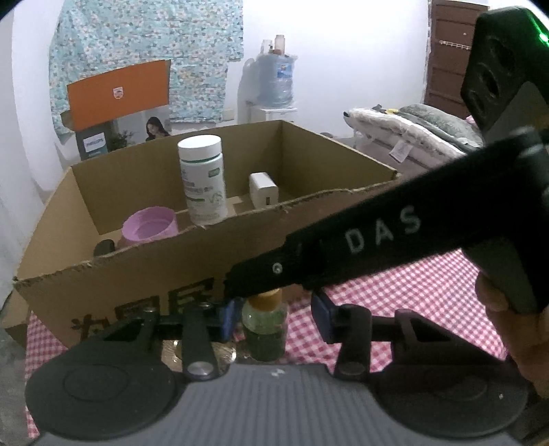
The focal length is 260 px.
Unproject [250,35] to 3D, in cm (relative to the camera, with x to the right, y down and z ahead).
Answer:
(-18.2, -137.0, 139.3)

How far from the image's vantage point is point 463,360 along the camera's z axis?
0.053 metres

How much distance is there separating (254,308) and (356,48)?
7.947 feet

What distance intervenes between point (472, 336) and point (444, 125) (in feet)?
2.479

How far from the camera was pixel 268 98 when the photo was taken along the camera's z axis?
1.565 metres

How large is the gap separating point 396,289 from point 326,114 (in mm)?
2078

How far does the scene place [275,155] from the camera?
1.227 ft

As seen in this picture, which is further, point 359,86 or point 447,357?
point 359,86

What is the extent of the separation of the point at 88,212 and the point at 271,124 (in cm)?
28.3

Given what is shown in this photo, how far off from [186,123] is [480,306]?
1805 millimetres

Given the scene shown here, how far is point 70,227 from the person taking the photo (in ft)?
0.684

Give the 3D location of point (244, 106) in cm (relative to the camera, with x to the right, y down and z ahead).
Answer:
(-23.3, -91.4, 168.8)

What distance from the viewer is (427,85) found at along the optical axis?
2292mm

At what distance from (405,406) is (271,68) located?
1.780 m

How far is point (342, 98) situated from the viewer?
1988 millimetres

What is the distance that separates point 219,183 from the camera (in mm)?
298

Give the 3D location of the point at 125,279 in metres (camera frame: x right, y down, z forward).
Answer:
(-0.089, 0.027, 0.131)

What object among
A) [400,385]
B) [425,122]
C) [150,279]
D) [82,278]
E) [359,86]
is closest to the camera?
[400,385]

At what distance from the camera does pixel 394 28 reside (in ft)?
5.711

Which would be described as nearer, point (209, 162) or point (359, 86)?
point (209, 162)

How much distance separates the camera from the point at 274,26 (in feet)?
4.627

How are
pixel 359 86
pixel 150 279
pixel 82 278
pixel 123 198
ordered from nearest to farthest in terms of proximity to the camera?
1. pixel 82 278
2. pixel 150 279
3. pixel 123 198
4. pixel 359 86

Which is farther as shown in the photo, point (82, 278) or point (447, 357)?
point (82, 278)
